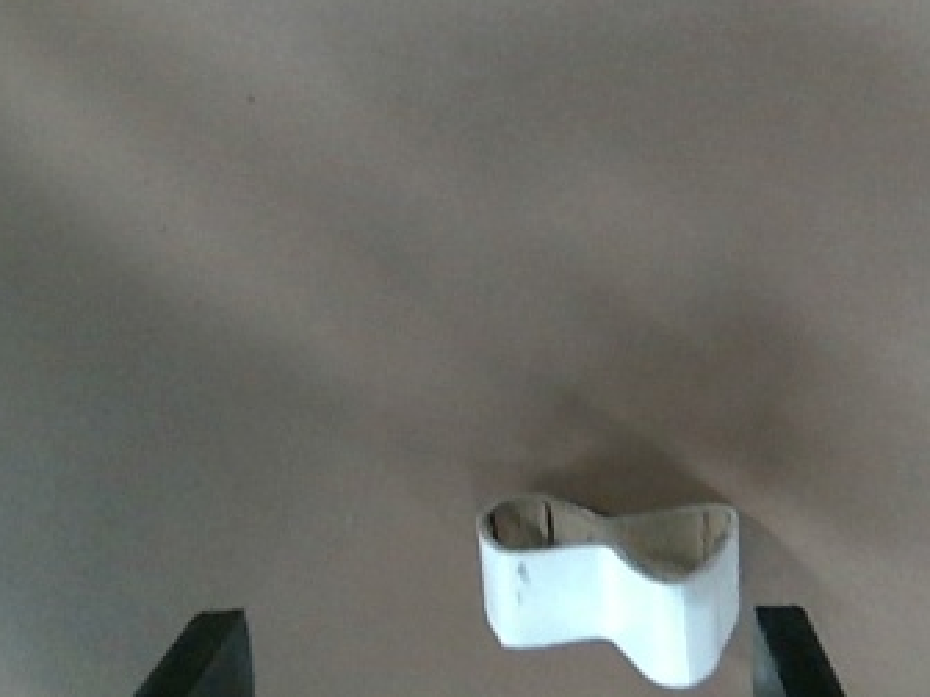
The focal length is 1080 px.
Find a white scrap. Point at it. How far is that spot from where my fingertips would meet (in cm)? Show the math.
Where the fingertips would meet: pixel (500, 645), depth ≈ 16.4 cm
White scrap: pixel (607, 587), depth ≈ 18.7 cm
Forward = object depth - fingertip depth = 18.7 - 16.4 = 2.3 cm
Right of the fingertips ≈ 1.7 cm
Down from the fingertips ≈ -0.2 cm
Total distance = √(forward² + right² + down²) = √(2.3² + 1.7² + (-0.2)²) = 2.9 cm
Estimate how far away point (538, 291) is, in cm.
21.8
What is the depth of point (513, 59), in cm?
21.4
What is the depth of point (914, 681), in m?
0.20
